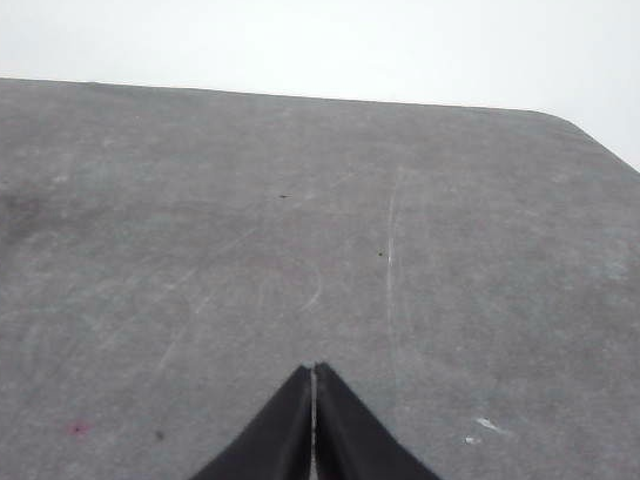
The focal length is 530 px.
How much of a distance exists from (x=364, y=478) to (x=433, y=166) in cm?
49.0

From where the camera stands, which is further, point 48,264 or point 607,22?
point 607,22

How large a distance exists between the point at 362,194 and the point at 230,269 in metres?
0.16

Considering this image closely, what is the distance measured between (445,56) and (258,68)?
0.24m

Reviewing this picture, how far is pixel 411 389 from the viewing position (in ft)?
0.91

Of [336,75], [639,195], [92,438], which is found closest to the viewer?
[92,438]

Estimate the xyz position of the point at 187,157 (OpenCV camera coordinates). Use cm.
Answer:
(-12.7, -7.8, 50.7)

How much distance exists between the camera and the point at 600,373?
30.1cm

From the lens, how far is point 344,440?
8.8 centimetres

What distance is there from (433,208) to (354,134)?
17.8 centimetres

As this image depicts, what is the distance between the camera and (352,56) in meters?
0.68

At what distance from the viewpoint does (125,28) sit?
65.5cm

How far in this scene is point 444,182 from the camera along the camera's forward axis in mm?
509

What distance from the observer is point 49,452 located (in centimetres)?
22.8

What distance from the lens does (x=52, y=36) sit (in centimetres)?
65.6

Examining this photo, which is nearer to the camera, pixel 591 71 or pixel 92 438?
pixel 92 438

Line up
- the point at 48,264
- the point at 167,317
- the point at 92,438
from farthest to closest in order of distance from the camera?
1. the point at 48,264
2. the point at 167,317
3. the point at 92,438

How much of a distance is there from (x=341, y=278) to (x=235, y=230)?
0.10 meters

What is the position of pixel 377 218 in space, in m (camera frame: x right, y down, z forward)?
(0.047, -0.017, 0.435)

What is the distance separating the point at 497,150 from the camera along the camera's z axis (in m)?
0.59

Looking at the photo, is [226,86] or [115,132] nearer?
[115,132]

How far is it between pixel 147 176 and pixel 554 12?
0.52 metres

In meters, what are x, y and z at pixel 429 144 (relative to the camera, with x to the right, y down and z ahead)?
(0.120, -0.105, 0.591)
